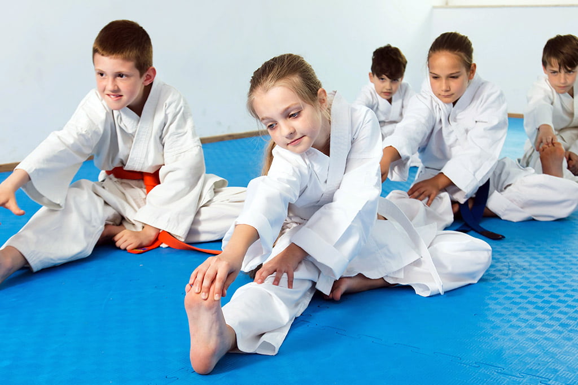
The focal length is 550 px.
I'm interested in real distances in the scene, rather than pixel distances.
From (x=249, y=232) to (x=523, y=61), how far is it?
5639 mm

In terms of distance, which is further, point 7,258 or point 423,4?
point 423,4

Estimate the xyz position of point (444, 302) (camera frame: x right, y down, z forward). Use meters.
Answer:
(0.48, 0.34, 1.69)

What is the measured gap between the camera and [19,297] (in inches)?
69.3

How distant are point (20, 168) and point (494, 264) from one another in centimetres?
172

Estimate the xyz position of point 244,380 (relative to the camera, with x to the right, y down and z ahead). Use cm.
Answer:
(-10, 43, 128)

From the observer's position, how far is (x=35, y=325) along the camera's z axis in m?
1.58

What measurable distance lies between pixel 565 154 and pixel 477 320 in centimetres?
186

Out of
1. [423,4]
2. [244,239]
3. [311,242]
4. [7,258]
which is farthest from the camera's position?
[423,4]

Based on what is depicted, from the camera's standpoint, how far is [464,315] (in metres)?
1.59

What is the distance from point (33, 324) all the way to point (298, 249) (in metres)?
0.79

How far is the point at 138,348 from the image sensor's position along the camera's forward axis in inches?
56.6

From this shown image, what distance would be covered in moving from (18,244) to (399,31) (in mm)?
5767

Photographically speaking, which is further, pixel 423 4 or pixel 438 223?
pixel 423 4

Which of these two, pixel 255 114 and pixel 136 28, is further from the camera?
pixel 136 28

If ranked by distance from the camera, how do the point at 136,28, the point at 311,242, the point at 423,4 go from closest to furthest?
the point at 311,242, the point at 136,28, the point at 423,4

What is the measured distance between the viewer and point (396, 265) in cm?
175

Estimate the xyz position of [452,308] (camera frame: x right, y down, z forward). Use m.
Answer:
(0.49, 0.34, 1.64)

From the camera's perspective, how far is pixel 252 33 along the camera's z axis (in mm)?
4977

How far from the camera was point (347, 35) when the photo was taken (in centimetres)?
605

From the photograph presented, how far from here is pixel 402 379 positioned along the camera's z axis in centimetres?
127

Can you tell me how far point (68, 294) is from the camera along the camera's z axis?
1793 mm

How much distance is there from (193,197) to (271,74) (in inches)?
35.4
